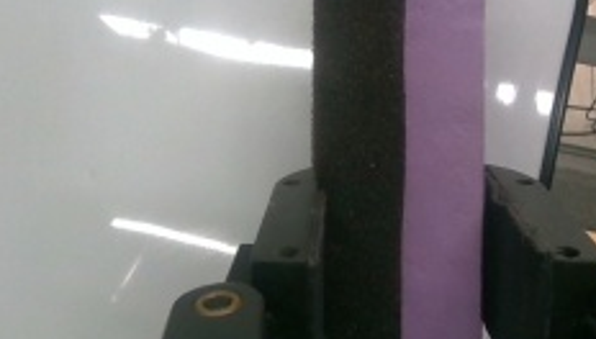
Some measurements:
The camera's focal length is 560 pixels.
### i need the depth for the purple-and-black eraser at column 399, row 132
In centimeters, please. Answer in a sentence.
The purple-and-black eraser at column 399, row 132 has a depth from the camera of 9.1 cm.

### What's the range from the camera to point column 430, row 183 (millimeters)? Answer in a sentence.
Along the camera's viewing axis, point column 430, row 183 is 90 mm out.

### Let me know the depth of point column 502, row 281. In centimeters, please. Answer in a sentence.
The distance from the camera to point column 502, row 281 is 8.4 cm.

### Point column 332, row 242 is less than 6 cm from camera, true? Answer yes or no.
No.

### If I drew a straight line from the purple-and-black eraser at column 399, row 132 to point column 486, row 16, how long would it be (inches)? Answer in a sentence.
The estimated distance from point column 486, row 16 to the purple-and-black eraser at column 399, row 132 is 2.6 in.

